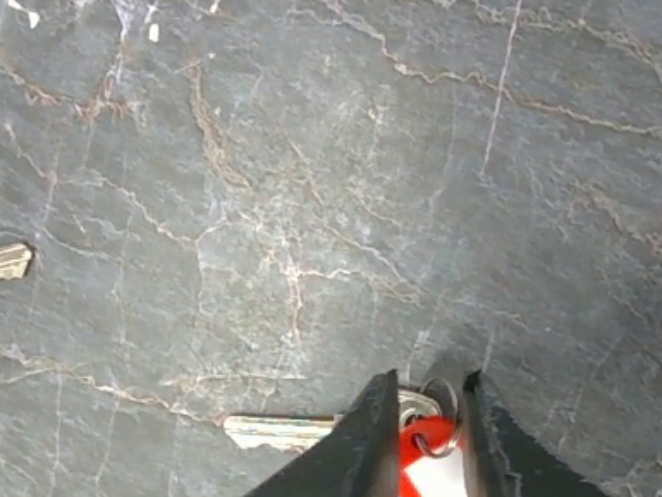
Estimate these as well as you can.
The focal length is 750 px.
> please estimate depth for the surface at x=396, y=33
About 16.1 cm.
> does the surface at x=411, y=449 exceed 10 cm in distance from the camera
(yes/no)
Yes.
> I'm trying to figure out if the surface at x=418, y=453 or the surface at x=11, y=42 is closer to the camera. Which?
The surface at x=418, y=453.
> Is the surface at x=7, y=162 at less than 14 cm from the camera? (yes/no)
No.
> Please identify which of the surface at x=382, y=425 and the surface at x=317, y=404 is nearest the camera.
The surface at x=382, y=425.
